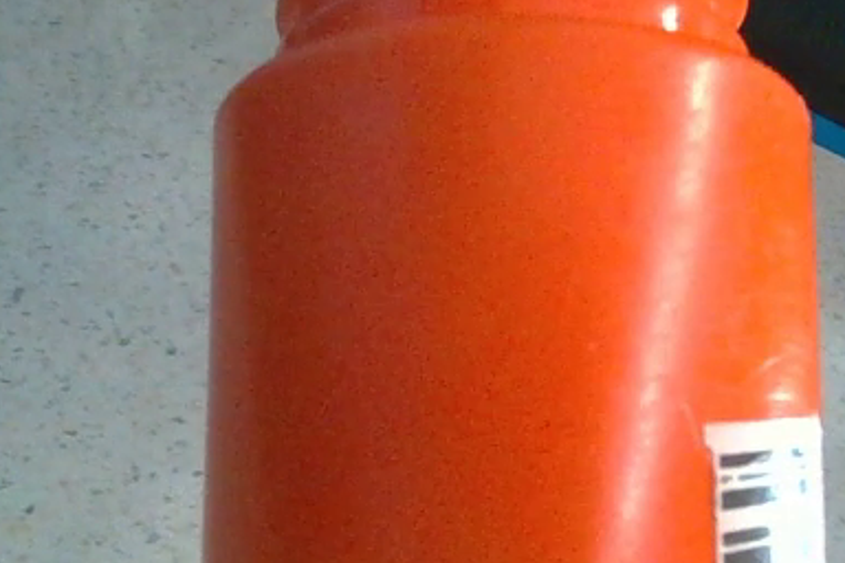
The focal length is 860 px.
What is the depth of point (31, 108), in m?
0.388
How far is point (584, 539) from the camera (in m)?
0.052
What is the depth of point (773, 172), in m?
0.062
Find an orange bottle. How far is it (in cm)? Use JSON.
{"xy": [511, 451], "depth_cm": 5.2}
